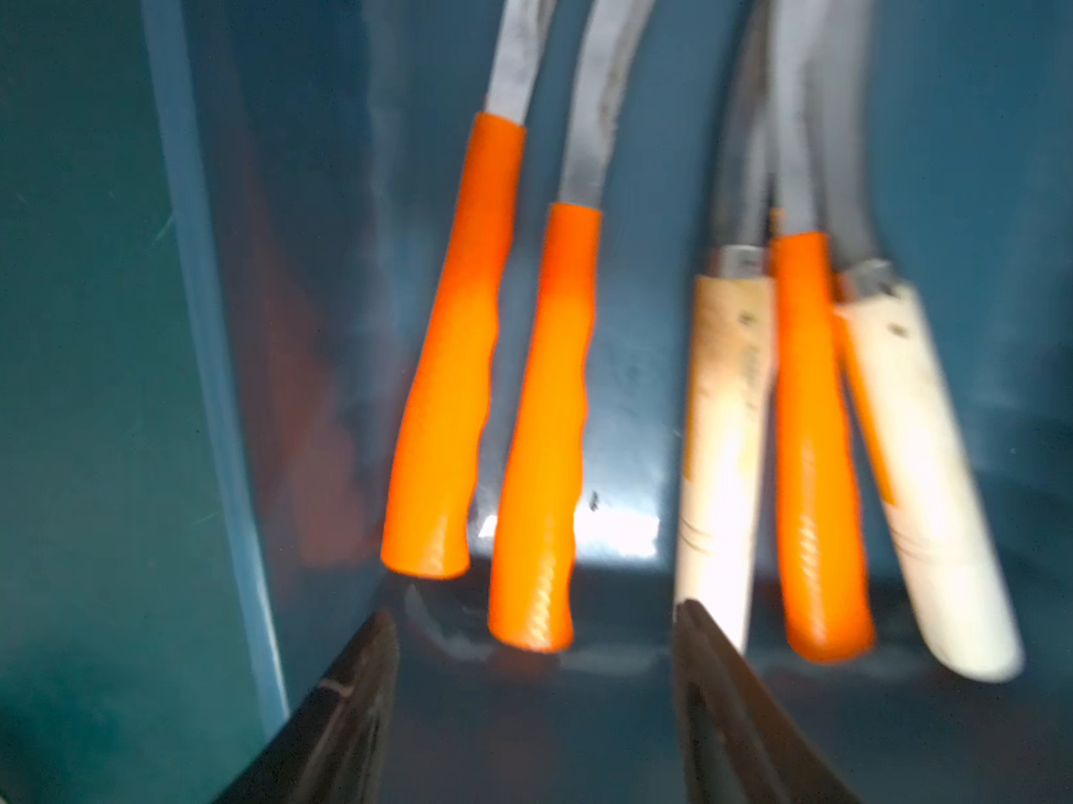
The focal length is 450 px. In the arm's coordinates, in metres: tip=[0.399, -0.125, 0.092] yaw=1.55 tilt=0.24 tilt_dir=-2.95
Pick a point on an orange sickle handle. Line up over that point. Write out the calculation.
Orange sickle handle: at (444, 420)
Where the gripper would land: (527, 504)
Gap right in the image ~ -0.029 m
Gap up in the image ~ 0.026 m
Image right, in the arm's axes = (cos(yaw), sin(yaw)) = (cos(1.55), sin(1.55)) = (0.021, 1.000)
Image up, in the arm's axes = (-sin(yaw), cos(yaw)) = (-1.000, 0.021)
Move = gap right * image right + gap up * image up = -0.029 * (0.021, 1.000) + 0.026 * (-1.000, 0.021) = (-0.027, -0.028) m
Target = tip + move = (0.399, -0.125) + (-0.027, -0.028) = (0.372, -0.153) m
Length of the move = sqrt((-0.027)**2 + (-0.028)**2) = 0.039 m
Lined up already (within 0.02 m)? 0.039 >= 0.02, so no
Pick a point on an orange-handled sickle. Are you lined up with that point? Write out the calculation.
Orange-handled sickle: at (819, 531)
Where the gripper would land: (527, 504)
Gap right in the image ~ 0.101 m
Gap up in the image ~ -0.010 m
Image right, in the arm's axes = (cos(yaw), sin(yaw)) = (cos(1.55), sin(1.55)) = (0.021, 1.000)
Image up, in the arm's axes = (-sin(yaw), cos(yaw)) = (-1.000, 0.021)
Move = gap right * image right + gap up * image up = 0.101 * (0.021, 1.000) + (-0.010) * (-1.000, 0.021) = (0.012, 0.101) m
Target = tip + move = (0.399, -0.125) + (0.012, 0.101) = (0.411, -0.024) m
Length of the move = sqrt(0.012**2 + 0.101**2) = 0.102 m
Lined up (within 0.02 m)? 0.102 >= 0.02, so no
